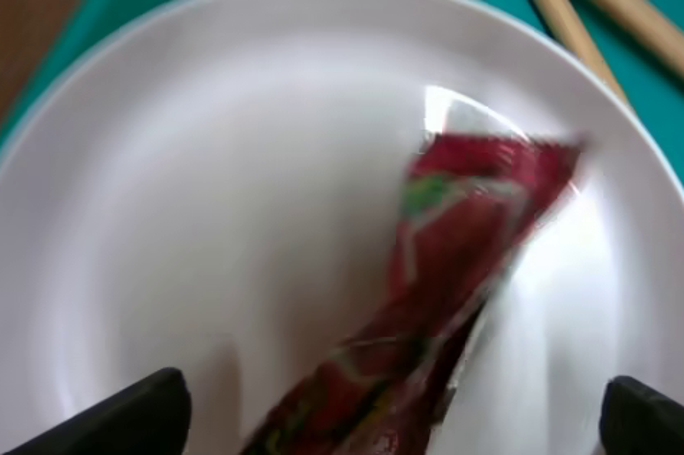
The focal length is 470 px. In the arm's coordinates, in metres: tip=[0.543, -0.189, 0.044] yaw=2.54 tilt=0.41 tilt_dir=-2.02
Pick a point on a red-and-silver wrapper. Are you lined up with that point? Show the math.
Red-and-silver wrapper: at (461, 272)
Going straight down, the gripper lands at: (393, 388)
Error right in the picture: about 0.015 m
Error up in the picture: about 0.022 m
Picture right, in the arm's axes = (cos(yaw), sin(yaw)) = (cos(2.54), sin(2.54)) = (-0.824, 0.566)
Picture up, in the arm's axes = (-sin(yaw), cos(yaw)) = (-0.566, -0.824)
Move = error right * picture right + error up * picture up = 0.015 * (-0.824, 0.566) + 0.022 * (-0.566, -0.824) = (-0.025, -0.010) m
Target = tip + move = (0.543, -0.189) + (-0.025, -0.010) = (0.518, -0.199) m
Length of the move = sqrt((-0.025)^2 + (-0.010)^2) = 0.027 m
Lined up (within 0.02 m)? 0.027 >= 0.02, so no
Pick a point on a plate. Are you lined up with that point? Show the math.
Plate: at (196, 213)
Going straight down, the gripper lands at: (393, 388)
Error right in the picture: about -0.058 m
Error up in the picture: about 0.035 m
Picture right, in the arm's axes = (cos(yaw), sin(yaw)) = (cos(2.54), sin(2.54)) = (-0.824, 0.566)
Picture up, in the arm's axes = (-sin(yaw), cos(yaw)) = (-0.566, -0.824)
Move = error right * picture right + error up * picture up = -0.058 * (-0.824, 0.566) + 0.035 * (-0.566, -0.824) = (0.028, -0.062) m
Target = tip + move = (0.543, -0.189) + (0.028, -0.062) = (0.571, -0.251) m
Length of the move = sqrt(0.028^2 + (-0.062)^2) = 0.068 m
Lined up (within 0.02 m)? 0.068 >= 0.02, so no
